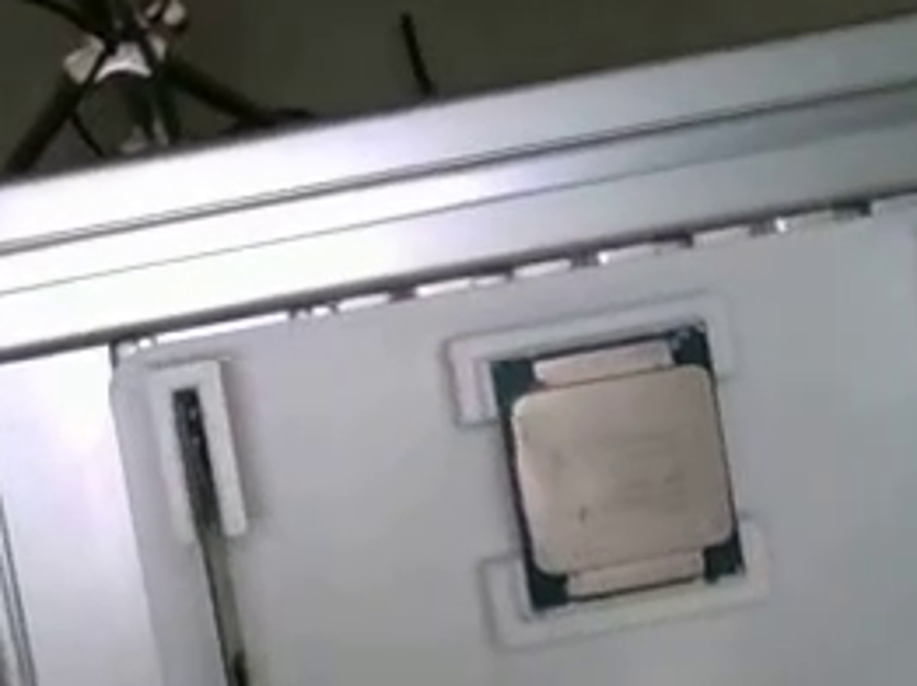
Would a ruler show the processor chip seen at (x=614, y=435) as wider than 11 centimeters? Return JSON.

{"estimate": false}

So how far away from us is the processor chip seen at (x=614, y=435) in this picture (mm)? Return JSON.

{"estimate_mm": 278}

